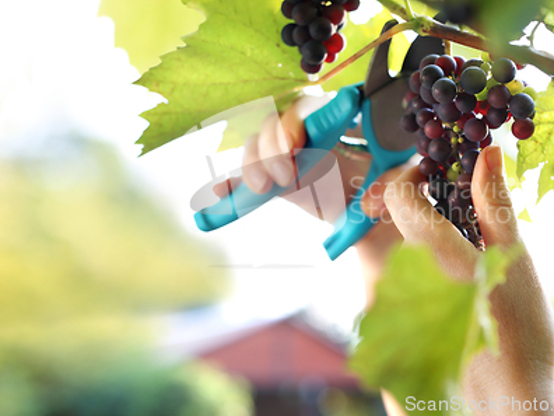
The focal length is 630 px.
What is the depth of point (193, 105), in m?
0.313
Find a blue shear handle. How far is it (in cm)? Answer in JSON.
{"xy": [305, 160], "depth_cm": 41.6}
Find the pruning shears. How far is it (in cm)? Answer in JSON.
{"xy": [332, 130], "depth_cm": 39.0}
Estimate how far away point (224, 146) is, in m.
0.429
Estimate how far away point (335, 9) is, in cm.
31.1
